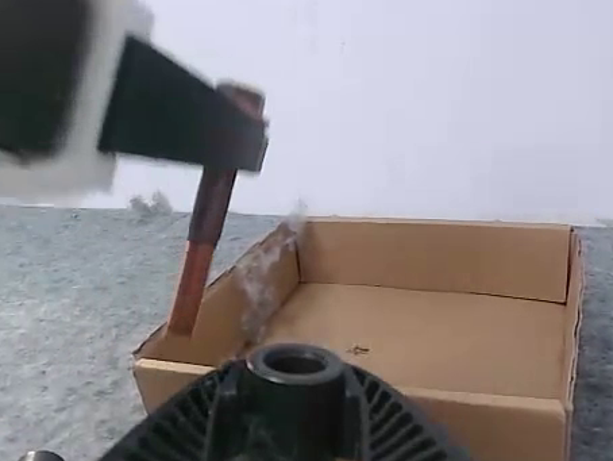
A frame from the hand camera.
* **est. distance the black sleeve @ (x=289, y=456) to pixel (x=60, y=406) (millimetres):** 259
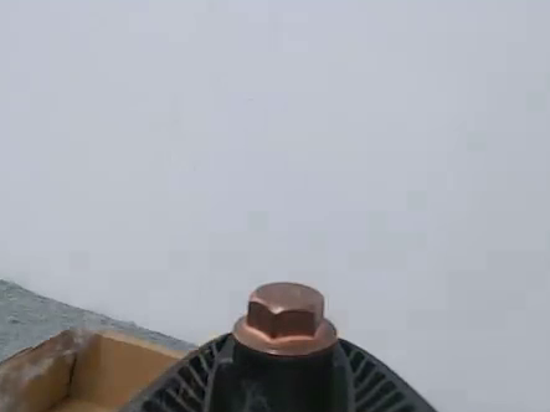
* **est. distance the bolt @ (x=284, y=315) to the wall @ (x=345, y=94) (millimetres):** 376
